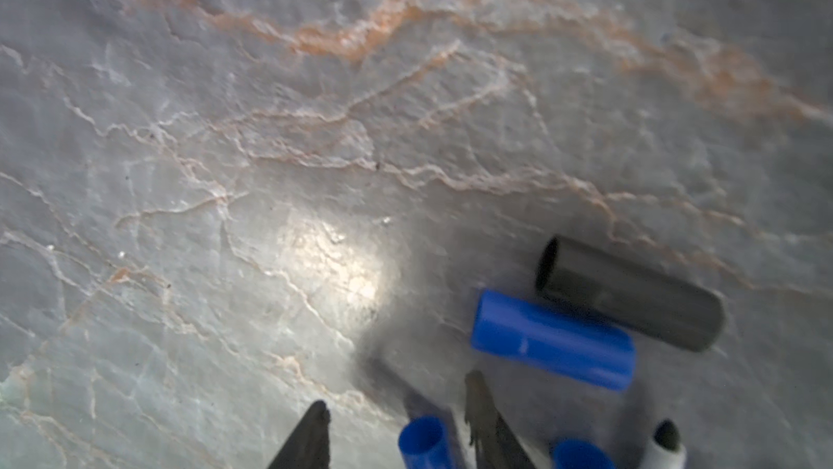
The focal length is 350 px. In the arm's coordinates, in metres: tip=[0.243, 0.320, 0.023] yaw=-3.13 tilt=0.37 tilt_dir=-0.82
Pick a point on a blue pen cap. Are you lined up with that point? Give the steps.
Blue pen cap: at (424, 447)
Where the gripper would land: (405, 395)
Error right in the image ≈ 0.007 m
Error up in the image ≈ -0.010 m
Image right, in the arm's axes = (cos(yaw), sin(yaw)) = (cos(-3.13), sin(-3.13)) = (-1.000, -0.012)
Image up, in the arm's axes = (-sin(yaw), cos(yaw)) = (0.012, -1.000)
Move = error right · image right + error up · image up = 0.007 · (-1.000, -0.012) + (-0.010) · (0.012, -1.000) = (-0.007, 0.010) m
Goal = tip + move = (0.243, 0.320) + (-0.007, 0.010) = (0.236, 0.330) m
Length of the move = √((-0.007)² + 0.010²) = 0.012 m
Lined up (within 0.02 m)? 0.012 < 0.02, so yes
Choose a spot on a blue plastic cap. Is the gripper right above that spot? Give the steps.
Blue plastic cap: at (583, 350)
Where the gripper would land: (405, 395)
Error right in the image ≈ 0.043 m
Error up in the image ≈ 0.026 m
Image right, in the arm's axes = (cos(yaw), sin(yaw)) = (cos(-3.13), sin(-3.13)) = (-1.000, -0.012)
Image up, in the arm's axes = (-sin(yaw), cos(yaw)) = (0.012, -1.000)
Move = error right · image right + error up · image up = 0.043 · (-1.000, -0.012) + 0.026 · (0.012, -1.000) = (-0.043, -0.027) m
Goal = tip + move = (0.243, 0.320) + (-0.043, -0.027) = (0.200, 0.293) m
Length of the move = √((-0.043)² + (-0.027)²) = 0.051 m
Lined up (within 0.02 m)? 0.051 ≥ 0.02, so no
